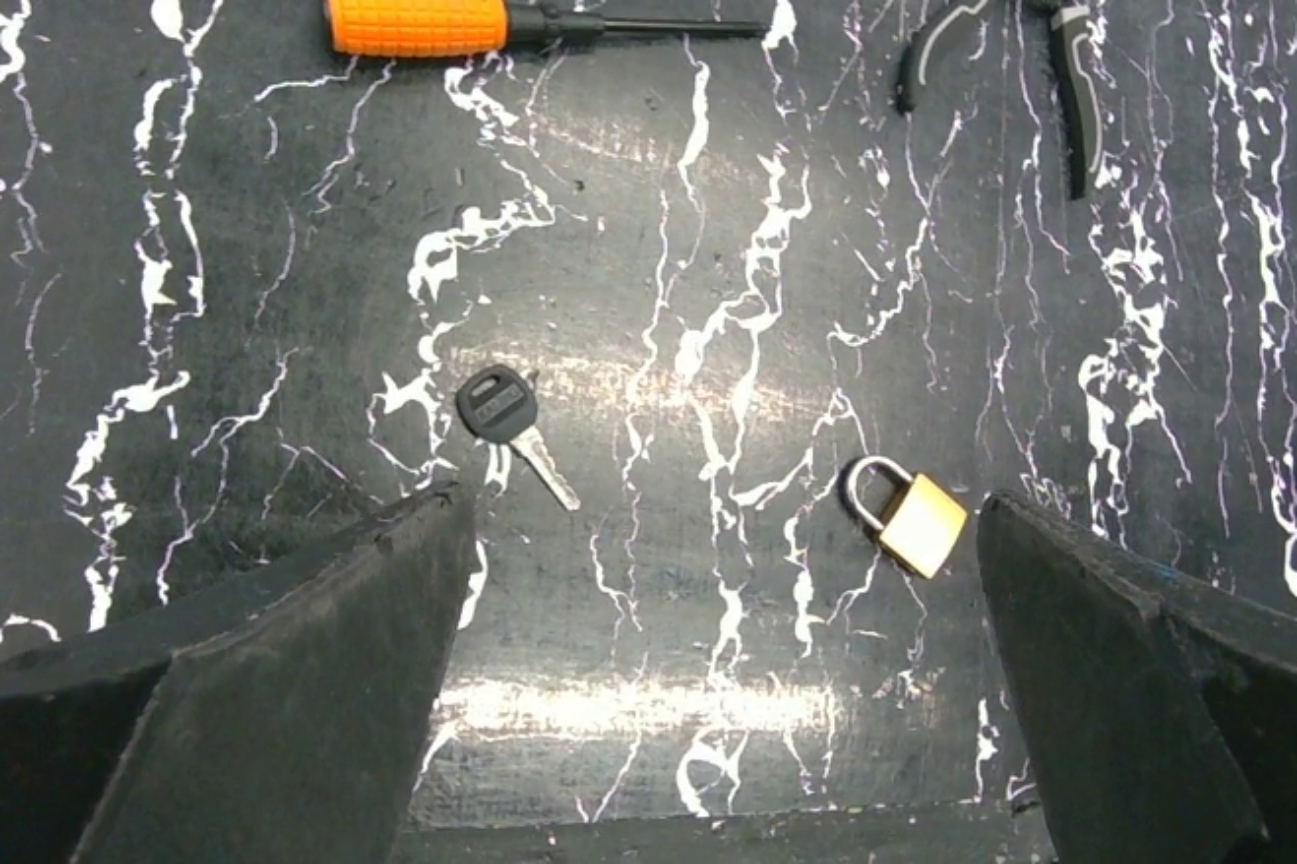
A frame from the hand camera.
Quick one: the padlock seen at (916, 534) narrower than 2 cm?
No.

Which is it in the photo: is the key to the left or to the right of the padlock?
Left.

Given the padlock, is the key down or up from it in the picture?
Up.

